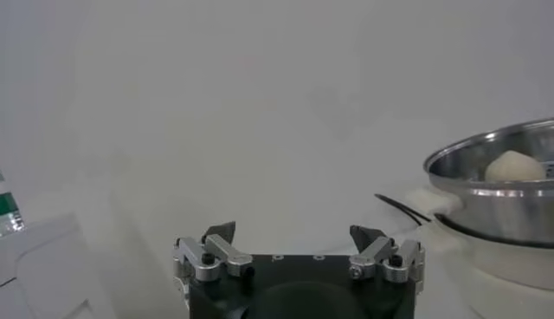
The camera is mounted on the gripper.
- For this image, determine the depth of the surface at column 520, row 52.
(a) 11.8 inches
(b) 24.7 inches
- b
- What's the range from the camera to the surface at column 212, row 13?
(a) 122.7 inches
(b) 57.1 inches
(c) 26.6 inches
(d) 12.4 inches
- c
- How far from the camera would you say the surface at column 541, row 114 is?
(a) 25.3 inches
(b) 81.2 inches
(c) 145.3 inches
(d) 45.3 inches
- a
- Give me the depth of the surface at column 200, row 169.
(a) 6.6 inches
(b) 10.8 inches
(c) 17.5 inches
(d) 28.4 inches
- d
